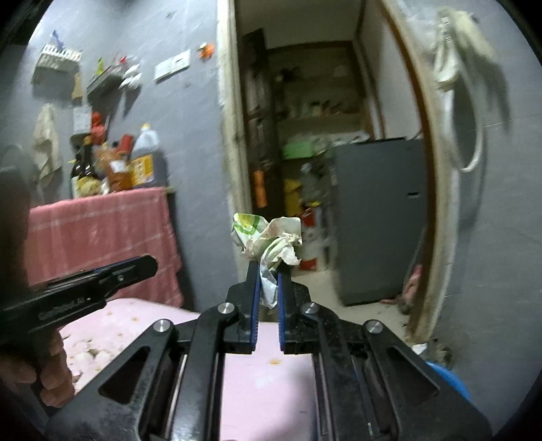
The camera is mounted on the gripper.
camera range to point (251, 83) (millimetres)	1326
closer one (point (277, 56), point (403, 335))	point (403, 335)
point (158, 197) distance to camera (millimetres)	589
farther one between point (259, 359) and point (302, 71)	point (302, 71)
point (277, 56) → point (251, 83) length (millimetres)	713
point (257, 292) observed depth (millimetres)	90
